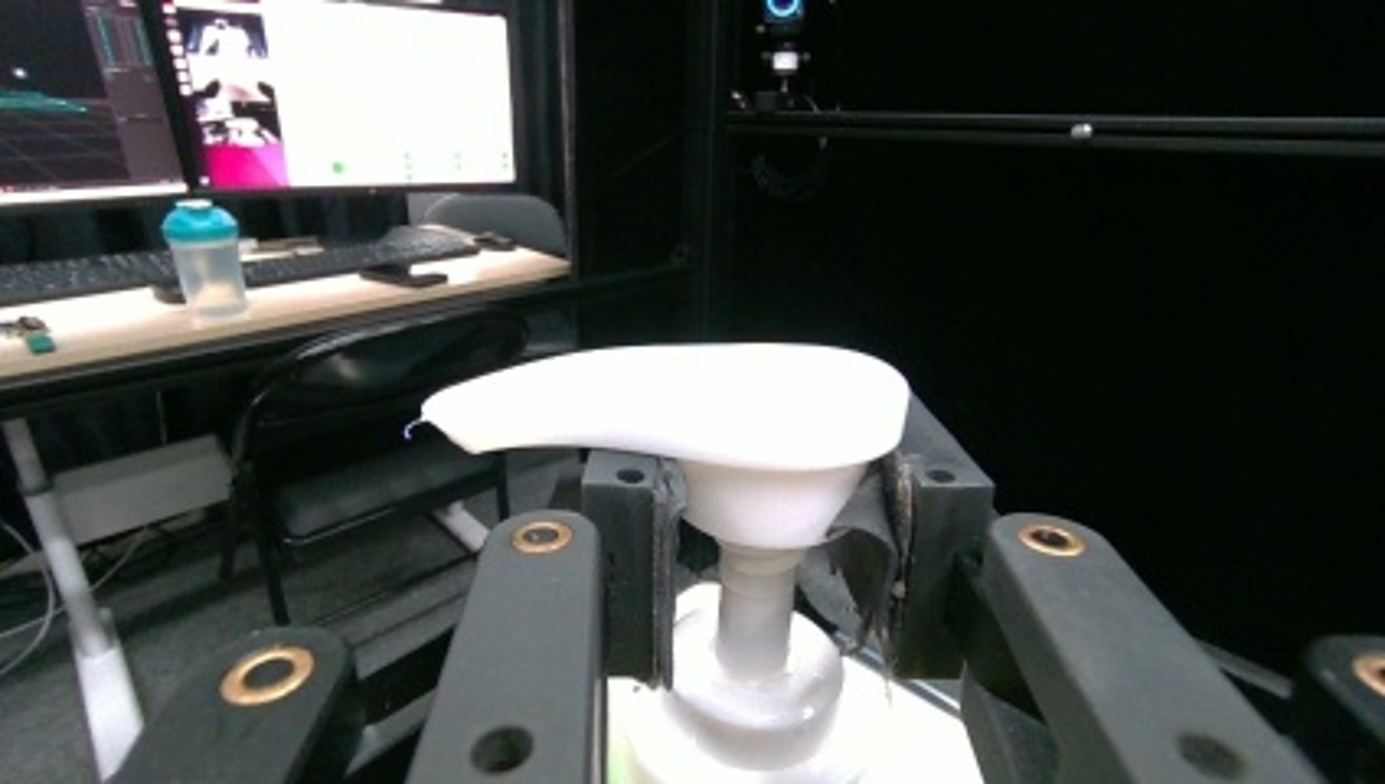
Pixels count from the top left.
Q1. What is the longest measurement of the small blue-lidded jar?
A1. 0.158 metres

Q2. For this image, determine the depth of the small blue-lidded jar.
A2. 0.986 metres

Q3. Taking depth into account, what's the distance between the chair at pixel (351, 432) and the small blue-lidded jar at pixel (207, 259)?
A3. 0.412 metres

